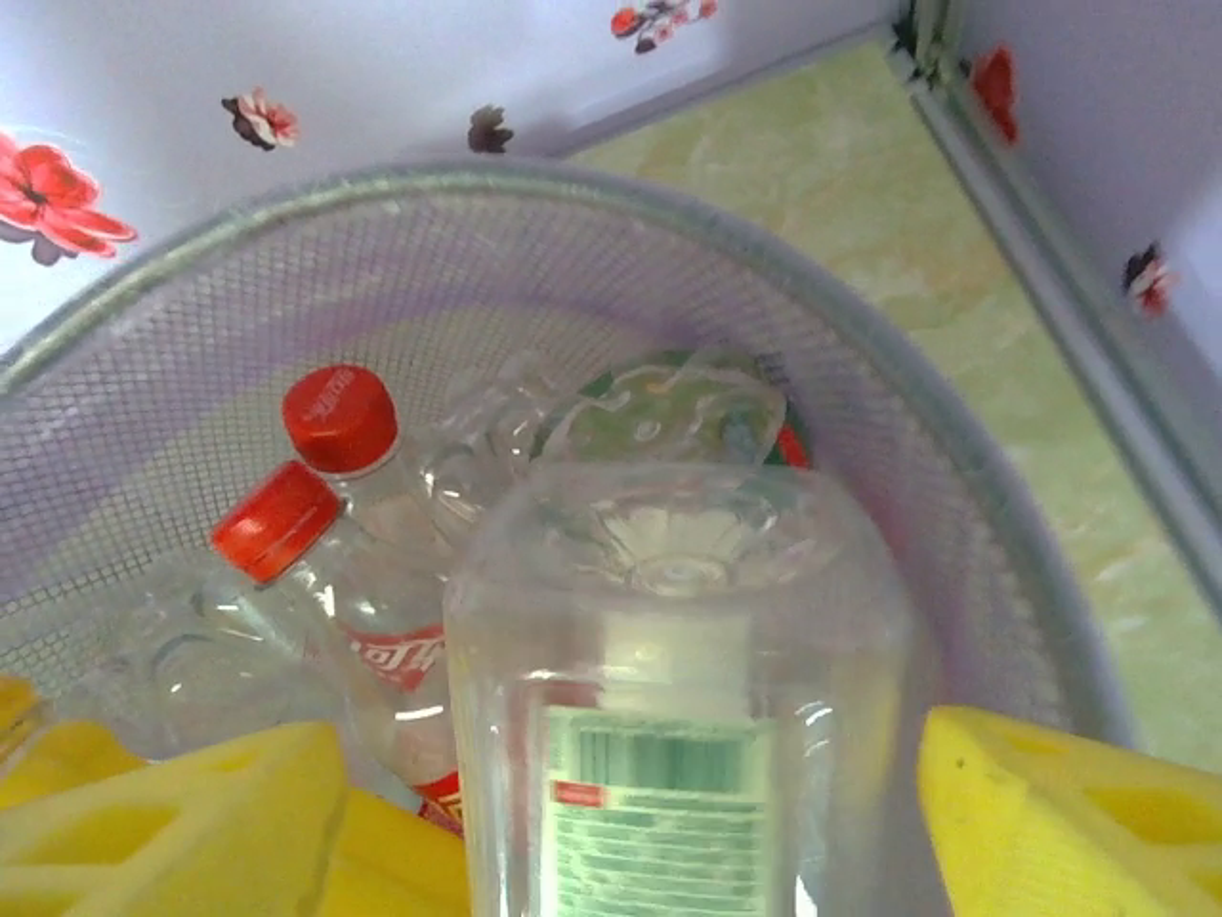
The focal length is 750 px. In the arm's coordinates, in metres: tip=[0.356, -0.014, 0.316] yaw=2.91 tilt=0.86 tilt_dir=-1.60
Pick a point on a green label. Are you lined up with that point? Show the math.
Green label: pixel (659, 807)
Going straight down, the gripper lands at: (651, 754)
Gap right in the picture ≈ 0.001 m
Gap up in the picture ≈ -0.007 m
Picture right, in the arm's axes = (cos(yaw), sin(yaw)) = (cos(2.91), sin(2.91)) = (-0.973, 0.230)
Picture up, in the arm's axes = (-sin(yaw), cos(yaw)) = (-0.230, -0.973)
Move = gap right * picture right + gap up * picture up = 0.001 * (-0.973, 0.230) + (-0.007) * (-0.230, -0.973) = (0.001, 0.007) m
New position = tip + move = (0.356, -0.014) + (0.001, 0.007) = (0.357, -0.007) m
Distance to move = sqrt(0.001^2 + 0.007^2) = 0.007 m
Lined up (within 0.02 m)? 0.007 < 0.02, so yes
